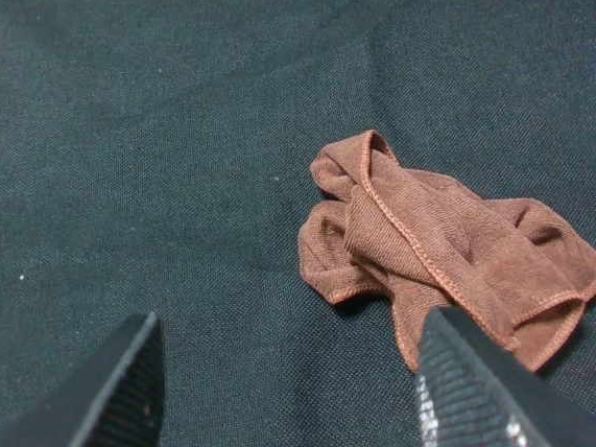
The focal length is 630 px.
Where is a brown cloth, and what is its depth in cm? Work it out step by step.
Position in the image: (404, 235)
Edge pixels: (310, 215), (573, 327)
Apparent size = √((573 - 310)² + (327 - 215)²) = 286 px
Real size ≈ 15.0 cm
Depth = focal length · real size / apparent size = 630 · 15.0 / 286 = 33.0 cm
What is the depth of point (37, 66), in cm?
46.1
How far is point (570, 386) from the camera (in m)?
0.337
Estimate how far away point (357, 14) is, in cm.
48.0
